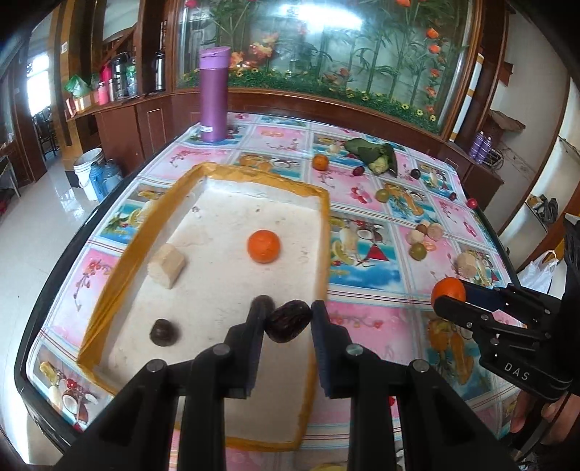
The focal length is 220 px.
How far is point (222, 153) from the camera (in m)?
0.40
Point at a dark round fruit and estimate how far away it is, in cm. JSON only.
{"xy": [286, 321], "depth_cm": 10.9}
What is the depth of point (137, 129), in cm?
102.0
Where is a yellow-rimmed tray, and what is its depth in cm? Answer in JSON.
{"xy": [208, 215], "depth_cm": 27.6}
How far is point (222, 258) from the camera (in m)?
0.24
